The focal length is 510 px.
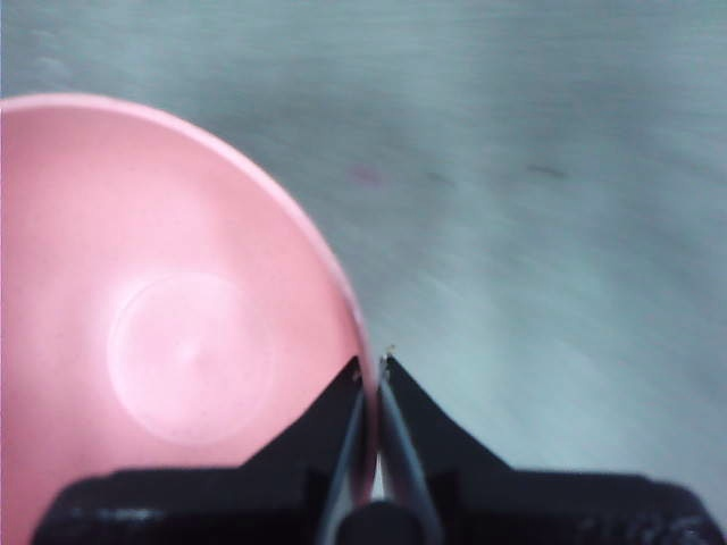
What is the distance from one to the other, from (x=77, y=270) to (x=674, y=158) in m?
0.273

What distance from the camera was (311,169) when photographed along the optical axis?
257mm

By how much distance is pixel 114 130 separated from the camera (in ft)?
0.446

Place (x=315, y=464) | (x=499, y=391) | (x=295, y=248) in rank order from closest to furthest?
(x=315, y=464) → (x=295, y=248) → (x=499, y=391)

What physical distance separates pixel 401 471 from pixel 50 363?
0.130 m

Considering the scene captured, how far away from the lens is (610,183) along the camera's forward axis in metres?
0.261

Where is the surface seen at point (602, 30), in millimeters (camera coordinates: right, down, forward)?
(120, -126, 268)

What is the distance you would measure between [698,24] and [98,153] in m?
0.294

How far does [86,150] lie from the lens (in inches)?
5.51

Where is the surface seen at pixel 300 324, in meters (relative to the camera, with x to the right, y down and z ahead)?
(-0.023, 0.017, 0.161)

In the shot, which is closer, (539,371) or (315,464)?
(315,464)

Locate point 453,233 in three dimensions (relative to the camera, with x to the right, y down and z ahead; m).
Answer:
(0.041, -0.019, 0.257)

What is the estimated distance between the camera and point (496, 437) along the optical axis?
0.249 metres

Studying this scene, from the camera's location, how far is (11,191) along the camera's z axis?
0.142m

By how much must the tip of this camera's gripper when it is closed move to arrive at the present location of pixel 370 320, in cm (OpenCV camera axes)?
(-0.1, -0.1, 11.9)

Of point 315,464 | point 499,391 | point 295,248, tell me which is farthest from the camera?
point 499,391

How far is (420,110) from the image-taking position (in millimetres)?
261

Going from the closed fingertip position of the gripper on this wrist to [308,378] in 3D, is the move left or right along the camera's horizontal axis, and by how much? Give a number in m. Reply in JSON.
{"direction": "left", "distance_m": 0.020}

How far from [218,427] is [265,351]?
0.030m

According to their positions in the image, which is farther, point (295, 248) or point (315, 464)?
point (295, 248)

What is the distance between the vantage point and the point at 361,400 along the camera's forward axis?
106 millimetres

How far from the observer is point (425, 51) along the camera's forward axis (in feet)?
0.866

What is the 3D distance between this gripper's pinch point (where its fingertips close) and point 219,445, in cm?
7.0

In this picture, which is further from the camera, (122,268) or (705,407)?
(705,407)

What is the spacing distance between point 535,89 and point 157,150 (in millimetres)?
197

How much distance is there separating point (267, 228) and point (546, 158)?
0.548 ft

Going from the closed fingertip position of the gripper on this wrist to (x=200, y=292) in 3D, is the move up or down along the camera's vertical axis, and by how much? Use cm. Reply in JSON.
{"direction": "up", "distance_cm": 1.9}
